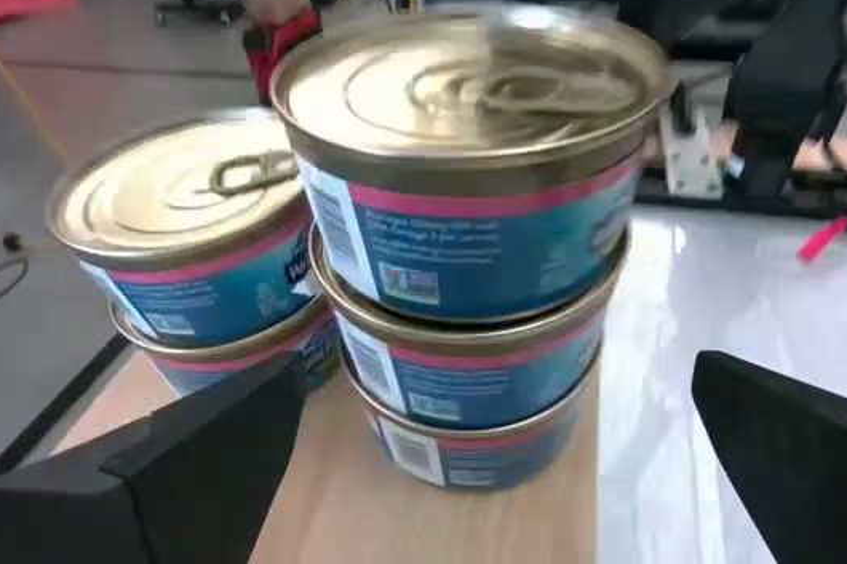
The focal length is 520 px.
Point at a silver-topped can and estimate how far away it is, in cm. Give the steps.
Position in the image: (491, 243)
Endpoints: (302, 174), (639, 155)
Span in pixels = sqrt((639 - 302)**2 + (174 - 155)**2) = 338 px
Physical span ~ 7.2 cm
Depth = focal length * physical span / span in pixels = 520 * 7.2 / 338 = 11.1 cm
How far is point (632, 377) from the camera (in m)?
0.38
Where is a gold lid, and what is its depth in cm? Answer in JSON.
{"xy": [139, 211], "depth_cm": 15.5}
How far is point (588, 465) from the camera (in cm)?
17.7
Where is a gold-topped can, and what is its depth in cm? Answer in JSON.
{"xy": [179, 214], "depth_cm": 15.3}
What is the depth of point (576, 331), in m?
0.13
